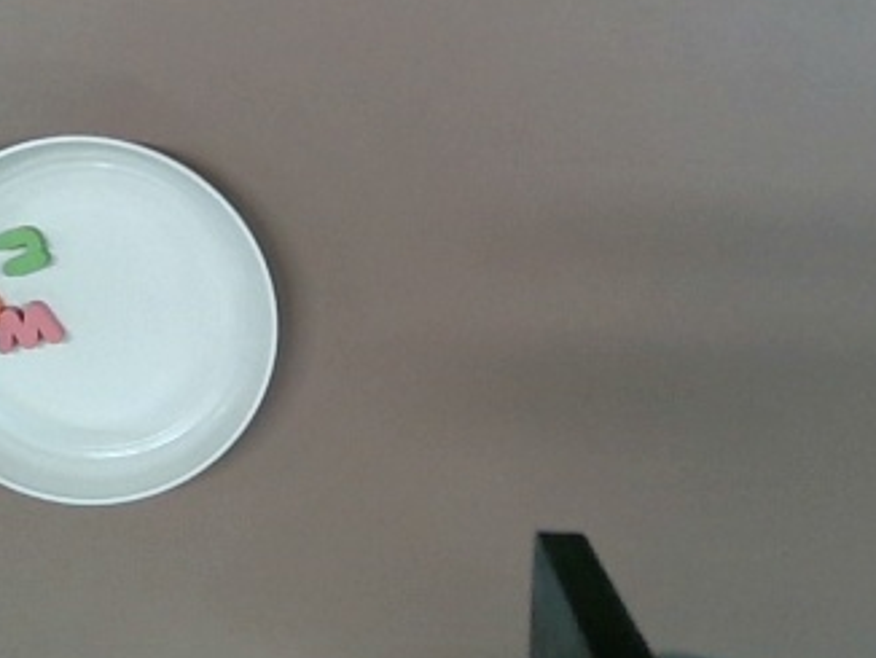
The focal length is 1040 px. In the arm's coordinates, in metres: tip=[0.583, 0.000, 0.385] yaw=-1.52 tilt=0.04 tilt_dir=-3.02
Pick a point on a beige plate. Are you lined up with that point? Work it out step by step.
Beige plate: at (149, 390)
Where the gripper would land: (275, 177)
Gap right in the picture ≈ -0.071 m
Gap up in the picture ≈ -0.116 m
Picture right, in the arm's axes = (cos(yaw), sin(yaw)) = (cos(-1.52), sin(-1.52)) = (0.051, -0.999)
Picture up, in the arm's axes = (-sin(yaw), cos(yaw)) = (0.999, 0.051)
Move = gap right × picture right + gap up × picture up = -0.071 × (0.051, -0.999) + (-0.116) × (0.999, 0.051) = (-0.120, 0.065) m
New position = tip + move = (0.583, 0.000) + (-0.120, 0.065) = (0.463, 0.065) m
Distance to move = √((-0.120)² + 0.065²) = 0.136 m
Lined up (within 0.02 m)? 0.136 ≥ 0.02, so no
